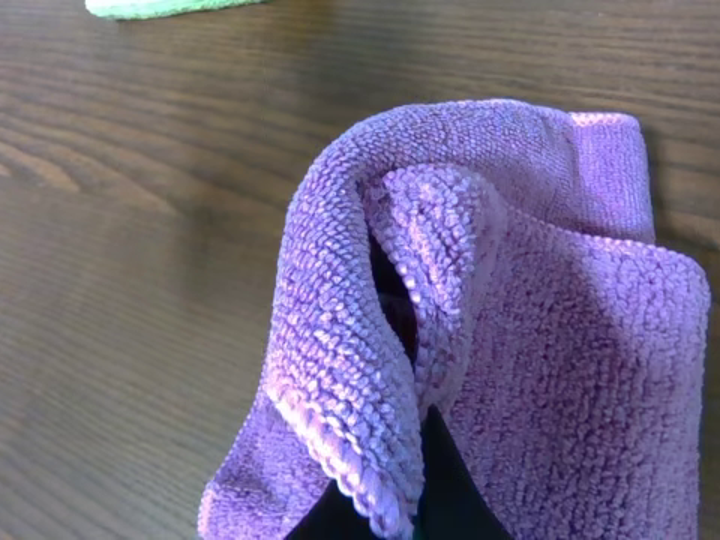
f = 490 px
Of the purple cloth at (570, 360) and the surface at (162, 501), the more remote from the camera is the surface at (162, 501).
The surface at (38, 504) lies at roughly 22.3 cm from the camera.
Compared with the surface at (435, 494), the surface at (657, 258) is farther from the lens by 8.2 cm.
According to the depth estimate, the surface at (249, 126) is 25.4 cm from the camera.
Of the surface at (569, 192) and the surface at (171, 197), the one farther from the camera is the surface at (171, 197).
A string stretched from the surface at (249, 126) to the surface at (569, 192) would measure 16.5 cm.
